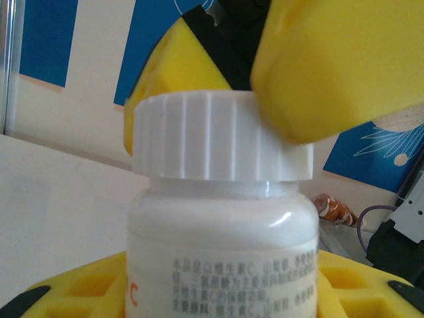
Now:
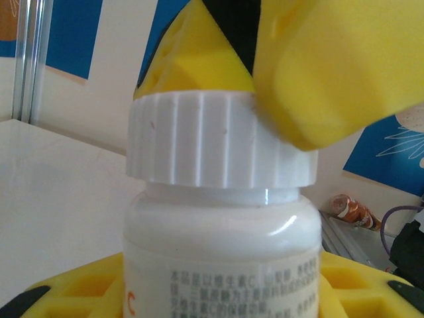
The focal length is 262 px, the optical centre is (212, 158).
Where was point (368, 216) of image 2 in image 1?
[347, 214]
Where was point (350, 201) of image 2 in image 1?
[331, 200]
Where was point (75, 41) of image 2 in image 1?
[50, 49]
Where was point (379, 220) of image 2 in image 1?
[358, 217]
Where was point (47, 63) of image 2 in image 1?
[21, 72]
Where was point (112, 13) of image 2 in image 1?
[88, 20]
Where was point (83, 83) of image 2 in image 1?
[59, 91]
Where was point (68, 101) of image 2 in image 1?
[45, 110]
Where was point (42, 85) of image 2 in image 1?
[17, 94]
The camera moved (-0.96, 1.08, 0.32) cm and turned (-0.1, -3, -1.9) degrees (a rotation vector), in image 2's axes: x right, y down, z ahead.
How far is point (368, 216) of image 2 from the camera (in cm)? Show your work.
Same point in image 1: (347, 214)
Lens distortion: small
With the camera's turn undone = (347, 214) rotated by (0.1, 3, 1.9) degrees = (363, 220)
Shift in x = 363 - 368 = -5 px, too small to triangulate
Depth by eye ≈ 65.5 cm
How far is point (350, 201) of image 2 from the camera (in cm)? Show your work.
Same point in image 1: (331, 200)
Lens distortion: small
With the camera's turn undone = (331, 200) rotated by (0.1, 3, 1.9) degrees = (346, 205)
Shift in x = 346 - 350 = -4 px, too small to triangulate
Depth by eye ≈ 64.7 cm
